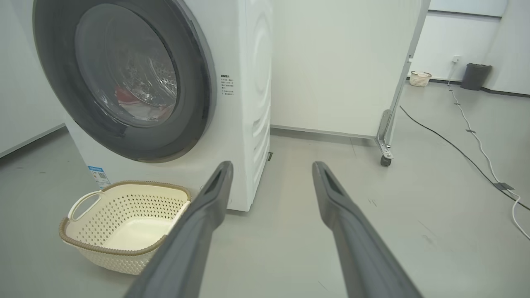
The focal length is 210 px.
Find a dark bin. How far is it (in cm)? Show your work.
Pixel: (477, 70)
Opposite edges: (465, 73), (485, 79)
Apparent size = √((485 − 465)² + (79 − 73)²) = 21 px
Actual size ≈ 20.0 cm
Depth = focal length × actual size / apparent size = 210 × 20.0 / 21 = 200.0 cm
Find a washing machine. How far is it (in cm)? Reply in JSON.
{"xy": [196, 69], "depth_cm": 39.4}
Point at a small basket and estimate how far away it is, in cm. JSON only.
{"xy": [118, 232], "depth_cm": 58.1}
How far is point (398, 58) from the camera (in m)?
0.807
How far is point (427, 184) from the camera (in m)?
0.785
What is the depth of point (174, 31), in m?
0.371
